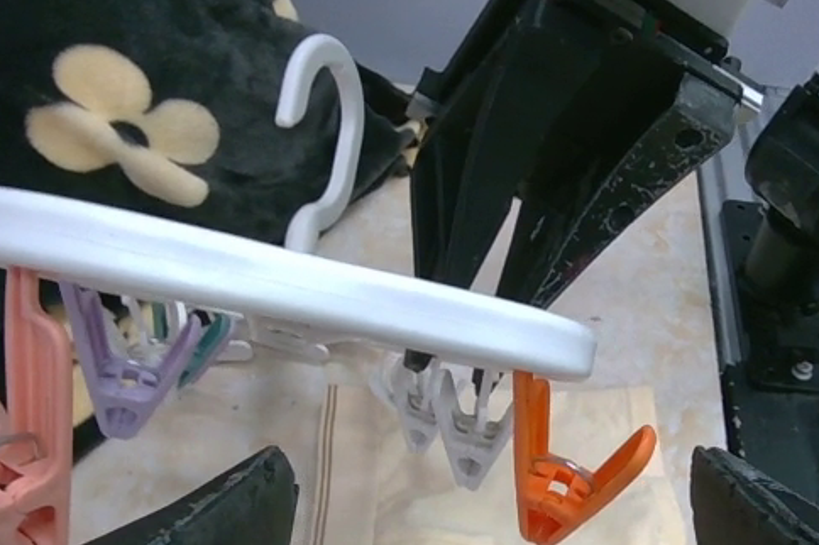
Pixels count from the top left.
Which side of the small purple plastic clip @ (127, 381) would I tap, right or left as seen in the image, to move it closer to the white clip @ (476, 435)?
left

Which edge should a side-to-side scan start from, right or left, if the white clip @ (476, 435) is meant to come ahead of the small purple plastic clip @ (127, 381)?
right

In a top-bottom mirrored copy of this photo, which side shows the orange clip @ (566, 491), left or right?
right

